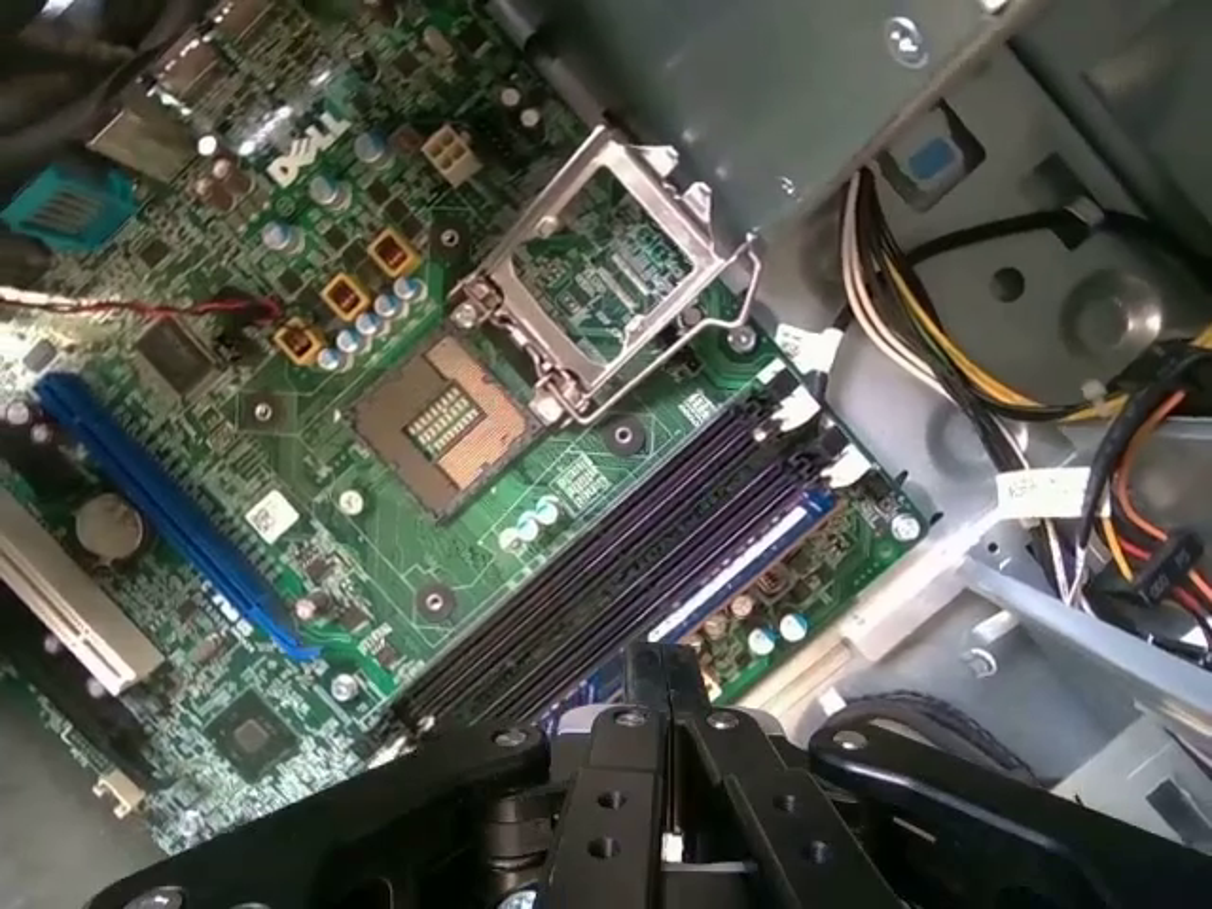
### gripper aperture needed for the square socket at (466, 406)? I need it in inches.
1.5

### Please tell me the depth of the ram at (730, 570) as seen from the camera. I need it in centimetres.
19.5

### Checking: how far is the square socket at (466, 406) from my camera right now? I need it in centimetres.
21.6

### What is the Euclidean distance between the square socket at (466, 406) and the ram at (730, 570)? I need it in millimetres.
87

